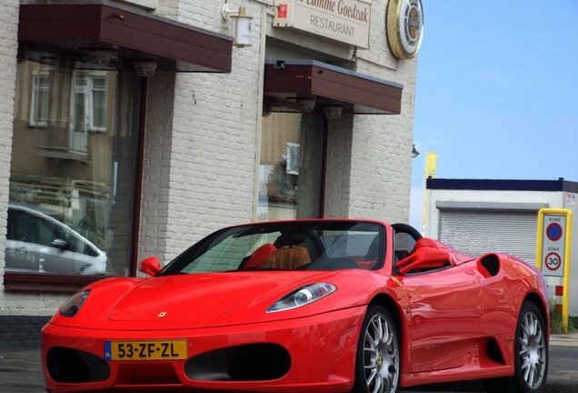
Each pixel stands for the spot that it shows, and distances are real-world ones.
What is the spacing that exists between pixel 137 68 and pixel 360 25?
16.3 ft

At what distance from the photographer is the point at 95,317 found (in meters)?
7.36

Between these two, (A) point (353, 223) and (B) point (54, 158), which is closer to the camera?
(A) point (353, 223)

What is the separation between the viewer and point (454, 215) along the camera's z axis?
34.2 m

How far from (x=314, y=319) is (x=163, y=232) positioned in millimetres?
8447

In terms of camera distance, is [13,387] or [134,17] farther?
[134,17]

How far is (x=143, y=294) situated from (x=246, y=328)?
941 mm

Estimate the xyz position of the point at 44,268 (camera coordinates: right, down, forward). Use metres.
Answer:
(-2.57, 0.76, 13.81)

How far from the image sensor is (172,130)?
50.2ft

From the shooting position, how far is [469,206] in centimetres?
3397

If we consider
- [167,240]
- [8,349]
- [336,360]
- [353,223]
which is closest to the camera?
[336,360]

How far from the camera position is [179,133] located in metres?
15.4

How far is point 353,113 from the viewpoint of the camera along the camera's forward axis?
19047 millimetres

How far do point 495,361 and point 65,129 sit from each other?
6.78 m

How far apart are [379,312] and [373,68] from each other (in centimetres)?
1239

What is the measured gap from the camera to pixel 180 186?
1552 centimetres

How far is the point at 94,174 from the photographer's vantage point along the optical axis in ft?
48.3

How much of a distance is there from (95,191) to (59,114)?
3.51ft

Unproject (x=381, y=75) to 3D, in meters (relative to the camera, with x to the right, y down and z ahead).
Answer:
(1.39, -1.83, 19.83)

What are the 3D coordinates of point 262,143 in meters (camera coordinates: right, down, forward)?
(-0.36, -0.72, 17.84)

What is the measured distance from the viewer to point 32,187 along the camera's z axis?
1376 cm

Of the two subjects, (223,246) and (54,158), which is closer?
(223,246)

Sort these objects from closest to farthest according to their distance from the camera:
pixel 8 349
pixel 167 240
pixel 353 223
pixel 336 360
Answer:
pixel 336 360 < pixel 353 223 < pixel 8 349 < pixel 167 240
